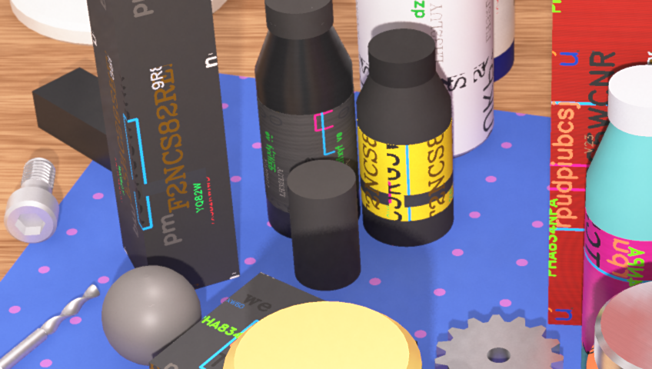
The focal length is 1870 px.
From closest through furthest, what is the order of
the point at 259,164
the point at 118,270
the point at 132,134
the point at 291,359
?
the point at 291,359
the point at 132,134
the point at 118,270
the point at 259,164

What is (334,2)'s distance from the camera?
1.059m

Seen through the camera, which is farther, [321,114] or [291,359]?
[321,114]

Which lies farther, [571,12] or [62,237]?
[62,237]

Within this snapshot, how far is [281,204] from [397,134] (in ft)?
0.235

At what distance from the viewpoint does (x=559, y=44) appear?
73.2 centimetres

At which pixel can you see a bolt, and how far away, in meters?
(33, 204), 0.870 meters

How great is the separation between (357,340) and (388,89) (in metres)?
0.225

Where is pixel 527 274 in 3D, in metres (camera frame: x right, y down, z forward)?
(0.091, 0.041, 0.844)

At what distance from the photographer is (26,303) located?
33.36 inches

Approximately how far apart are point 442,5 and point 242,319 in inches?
7.29

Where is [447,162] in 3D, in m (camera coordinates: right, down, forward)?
(0.056, -0.010, 0.852)

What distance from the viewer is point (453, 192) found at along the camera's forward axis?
871 millimetres

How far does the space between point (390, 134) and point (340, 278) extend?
0.226ft

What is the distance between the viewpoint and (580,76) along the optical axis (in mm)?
739

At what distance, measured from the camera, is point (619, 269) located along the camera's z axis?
2.406 ft

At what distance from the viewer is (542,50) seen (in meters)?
1.004

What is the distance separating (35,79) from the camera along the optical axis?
3.309 feet
